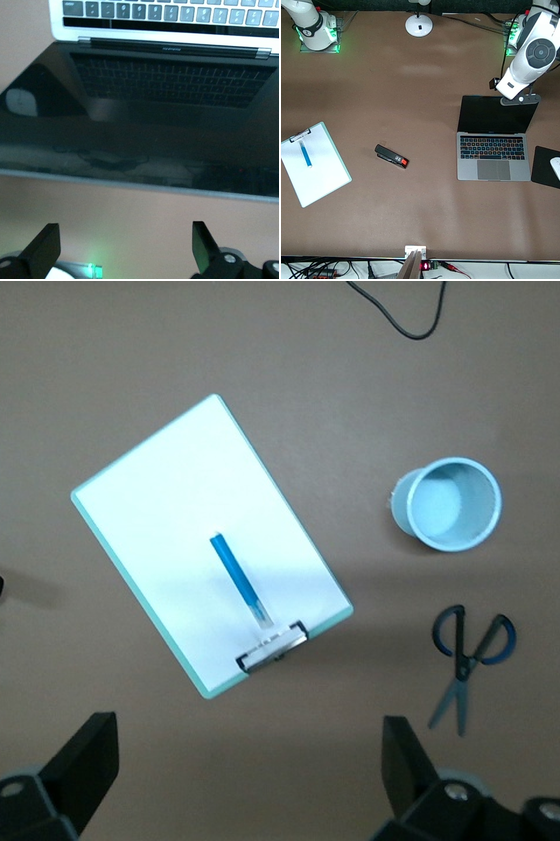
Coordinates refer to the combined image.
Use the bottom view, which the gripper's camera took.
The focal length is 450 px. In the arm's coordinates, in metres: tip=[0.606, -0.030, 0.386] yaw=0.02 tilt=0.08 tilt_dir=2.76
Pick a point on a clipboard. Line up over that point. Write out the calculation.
Clipboard: pixel (177, 504)
Where the gripper would land: (294, 584)
Error right in the picture ≈ -0.140 m
Error up in the picture ≈ 0.099 m
Picture right, in the arm's axes = (cos(yaw), sin(yaw)) = (cos(0.02), sin(0.02)) = (1.000, 0.020)
Picture up, in the arm's axes = (-sin(yaw), cos(yaw)) = (-0.020, 1.000)
Move = error right · picture right + error up · picture up = -0.140 · (1.000, 0.020) + 0.099 · (-0.020, 1.000) = (-0.142, 0.096) m
New position = tip + move = (0.606, -0.030) + (-0.142, 0.096) = (0.464, 0.066) m
Length of the move = √((-0.142)² + 0.096²) = 0.171 m
Already lined up (within 0.02 m)? 0.171 ≥ 0.02, so no
